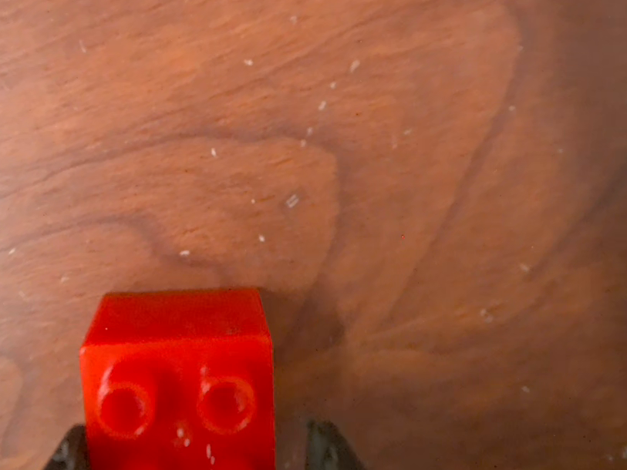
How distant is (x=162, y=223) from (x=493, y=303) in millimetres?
69

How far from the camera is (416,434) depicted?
124 mm

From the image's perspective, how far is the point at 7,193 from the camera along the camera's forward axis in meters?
0.092

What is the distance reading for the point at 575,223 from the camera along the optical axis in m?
0.116

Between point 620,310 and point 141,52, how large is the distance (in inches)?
4.25

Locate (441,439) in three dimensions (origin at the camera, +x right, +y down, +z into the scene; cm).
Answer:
(2.5, 3.9, 12.5)

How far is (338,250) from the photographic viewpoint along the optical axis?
4.26 inches

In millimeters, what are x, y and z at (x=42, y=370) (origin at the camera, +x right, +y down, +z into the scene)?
(-57, 27, 104)

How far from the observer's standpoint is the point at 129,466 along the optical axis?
85mm

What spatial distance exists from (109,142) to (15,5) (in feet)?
0.095

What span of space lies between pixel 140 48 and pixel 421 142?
0.184 ft

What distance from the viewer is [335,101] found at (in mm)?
99

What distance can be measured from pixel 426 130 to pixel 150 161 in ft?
0.175

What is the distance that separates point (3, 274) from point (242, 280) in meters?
0.048

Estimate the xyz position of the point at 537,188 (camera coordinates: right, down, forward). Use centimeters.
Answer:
(4.2, -1.0, 11.2)

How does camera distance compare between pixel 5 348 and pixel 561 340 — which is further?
pixel 561 340

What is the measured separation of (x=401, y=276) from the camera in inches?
4.43

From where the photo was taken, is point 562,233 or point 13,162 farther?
point 562,233

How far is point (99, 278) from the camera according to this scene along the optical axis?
10.0 cm

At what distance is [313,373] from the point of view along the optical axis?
115mm

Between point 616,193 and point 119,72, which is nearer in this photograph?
point 119,72
